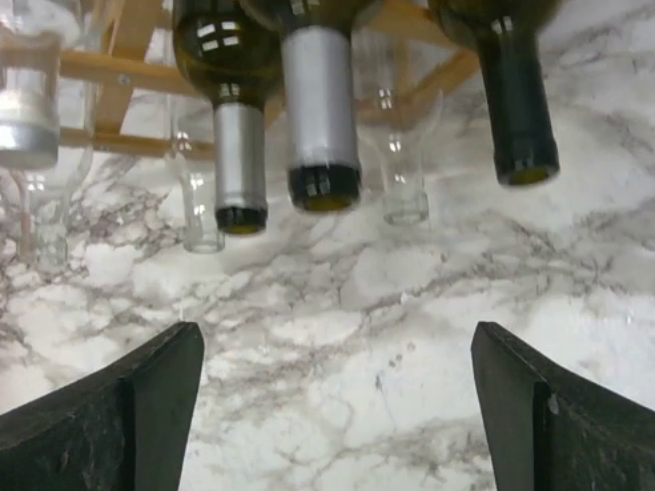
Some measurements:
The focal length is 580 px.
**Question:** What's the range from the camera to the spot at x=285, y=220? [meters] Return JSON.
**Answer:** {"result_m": 0.485}

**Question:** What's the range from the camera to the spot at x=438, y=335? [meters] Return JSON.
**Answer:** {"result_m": 0.418}

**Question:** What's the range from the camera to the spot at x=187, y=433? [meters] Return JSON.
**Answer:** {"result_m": 0.135}

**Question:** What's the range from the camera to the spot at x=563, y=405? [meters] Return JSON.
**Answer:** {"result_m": 0.087}

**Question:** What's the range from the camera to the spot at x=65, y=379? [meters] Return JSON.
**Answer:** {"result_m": 0.527}

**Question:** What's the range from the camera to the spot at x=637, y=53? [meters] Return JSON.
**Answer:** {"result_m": 0.413}

